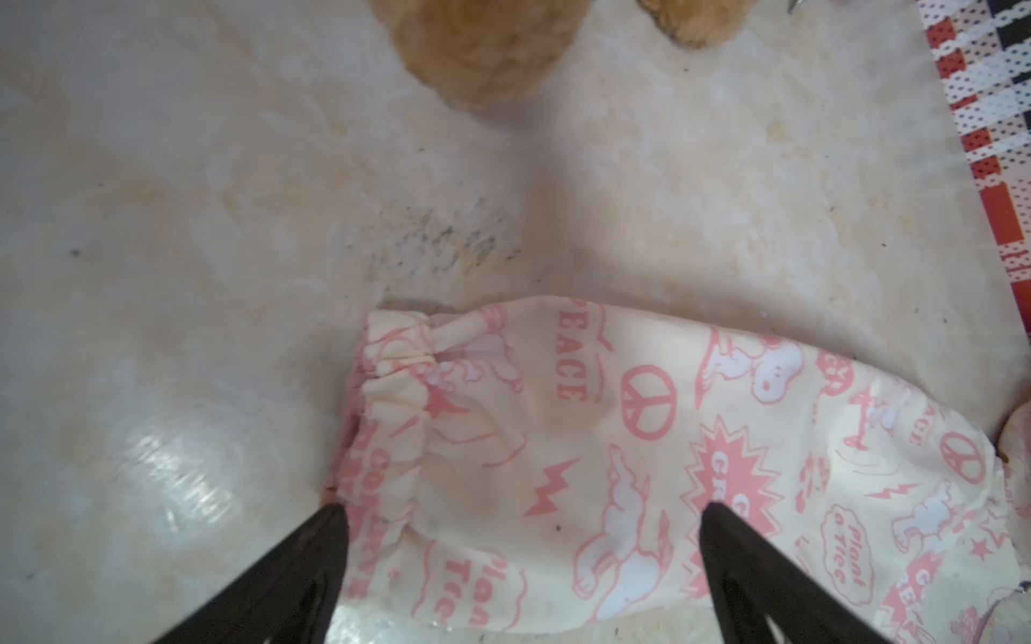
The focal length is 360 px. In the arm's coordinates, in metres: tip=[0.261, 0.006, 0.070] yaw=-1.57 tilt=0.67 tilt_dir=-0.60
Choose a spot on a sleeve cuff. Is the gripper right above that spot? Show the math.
Sleeve cuff: at (391, 385)
Spot straight below the gripper: (487, 487)
Gap right in the picture ≈ -0.030 m
Gap up in the picture ≈ 0.031 m
Picture right, in the arm's axes = (cos(yaw), sin(yaw)) = (cos(-1.57), sin(-1.57)) = (0.001, -1.000)
Picture up, in the arm's axes = (-sin(yaw), cos(yaw)) = (1.000, 0.001)
Move = gap right * picture right + gap up * picture up = -0.030 * (0.001, -1.000) + 0.031 * (1.000, 0.001) = (0.031, 0.030) m
Target = tip + move = (0.261, 0.006) + (0.031, 0.030) = (0.292, 0.036) m
Length of the move = sqrt(0.031^2 + 0.030^2) = 0.043 m
Lined up (within 0.02 m)? 0.043 >= 0.02, so no
